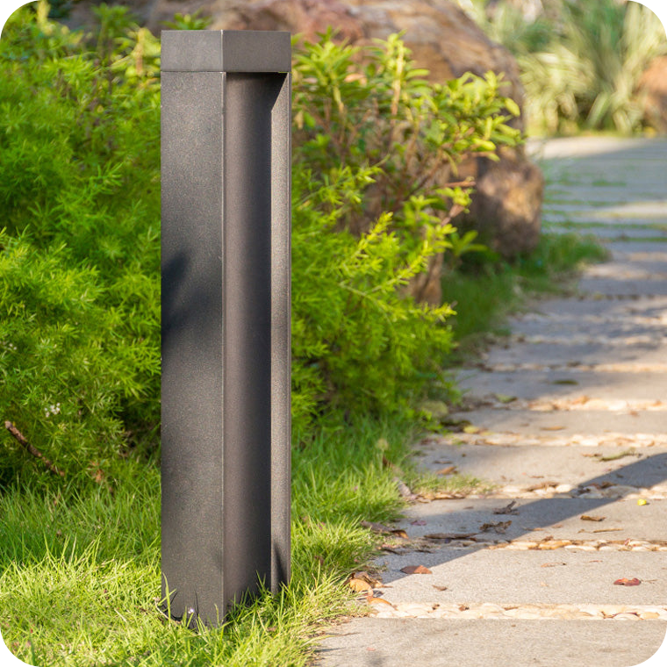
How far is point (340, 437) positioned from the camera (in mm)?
7633

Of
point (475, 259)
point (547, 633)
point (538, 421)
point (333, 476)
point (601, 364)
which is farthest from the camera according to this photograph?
point (475, 259)

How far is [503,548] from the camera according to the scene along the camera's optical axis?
5.96 metres

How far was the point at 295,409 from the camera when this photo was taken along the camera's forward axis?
280 inches

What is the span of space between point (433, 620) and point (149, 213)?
97.5 inches

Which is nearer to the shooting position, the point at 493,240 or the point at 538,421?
the point at 538,421

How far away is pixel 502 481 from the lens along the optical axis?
7.16 m

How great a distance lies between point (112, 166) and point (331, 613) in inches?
105

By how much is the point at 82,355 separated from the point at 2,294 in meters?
0.49

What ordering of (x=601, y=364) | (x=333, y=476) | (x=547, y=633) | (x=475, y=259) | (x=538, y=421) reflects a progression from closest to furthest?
(x=547, y=633) → (x=333, y=476) → (x=538, y=421) → (x=601, y=364) → (x=475, y=259)

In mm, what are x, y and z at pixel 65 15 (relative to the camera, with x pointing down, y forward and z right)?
(-1710, 10633, -1441)

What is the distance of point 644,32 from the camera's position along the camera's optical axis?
1267 inches

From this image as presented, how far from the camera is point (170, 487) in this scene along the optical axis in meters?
4.70

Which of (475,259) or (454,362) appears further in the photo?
(475,259)

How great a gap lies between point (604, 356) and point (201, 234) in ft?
20.4

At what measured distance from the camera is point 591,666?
178 inches

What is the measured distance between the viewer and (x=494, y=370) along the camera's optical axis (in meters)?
10.1

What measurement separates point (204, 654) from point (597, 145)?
25629 millimetres

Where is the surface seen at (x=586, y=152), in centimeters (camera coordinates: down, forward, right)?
(-258, 2816, 360)

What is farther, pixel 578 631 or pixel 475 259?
pixel 475 259

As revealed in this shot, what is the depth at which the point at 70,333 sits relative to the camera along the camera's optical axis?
6051 millimetres

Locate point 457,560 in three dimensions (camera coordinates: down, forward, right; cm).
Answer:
(66, 579, 36)

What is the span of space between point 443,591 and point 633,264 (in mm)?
9790
